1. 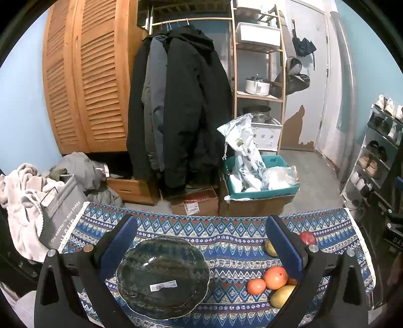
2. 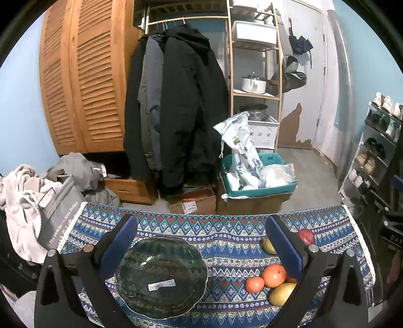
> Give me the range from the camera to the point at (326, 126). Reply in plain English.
Along the camera's viewing axis, the point at (326, 126) is 135.1 centimetres out.
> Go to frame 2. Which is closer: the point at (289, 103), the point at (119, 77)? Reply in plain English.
For the point at (289, 103) versus the point at (119, 77), closer to the camera is the point at (119, 77).
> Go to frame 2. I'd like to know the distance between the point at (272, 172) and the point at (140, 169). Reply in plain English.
The point at (272, 172) and the point at (140, 169) sit about 63.9 centimetres from each other.
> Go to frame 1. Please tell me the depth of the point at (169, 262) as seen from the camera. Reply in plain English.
The depth of the point at (169, 262) is 37.3 centimetres.
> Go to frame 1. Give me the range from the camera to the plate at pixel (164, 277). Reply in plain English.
Judging by eye, the plate at pixel (164, 277) is 33.7 centimetres from the camera.
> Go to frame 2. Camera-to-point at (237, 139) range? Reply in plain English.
The distance between the lens and the point at (237, 139) is 62.2 centimetres.
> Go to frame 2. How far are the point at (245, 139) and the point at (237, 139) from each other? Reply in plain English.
Between the point at (245, 139) and the point at (237, 139), the distance is 11.9 centimetres.
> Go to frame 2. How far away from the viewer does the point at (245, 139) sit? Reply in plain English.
The camera is separated from the point at (245, 139) by 72.2 centimetres.
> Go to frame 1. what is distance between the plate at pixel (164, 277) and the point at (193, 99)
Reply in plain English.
The plate at pixel (164, 277) and the point at (193, 99) are 62.2 centimetres apart.
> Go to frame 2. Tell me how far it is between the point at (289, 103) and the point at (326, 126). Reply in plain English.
The estimated distance from the point at (326, 126) to the point at (289, 103) is 58.3 centimetres.
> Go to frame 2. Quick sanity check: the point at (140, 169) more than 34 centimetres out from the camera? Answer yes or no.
Yes.
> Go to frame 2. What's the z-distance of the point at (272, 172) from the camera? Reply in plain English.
Relative to the camera, the point at (272, 172) sits at a depth of 67.6 centimetres.
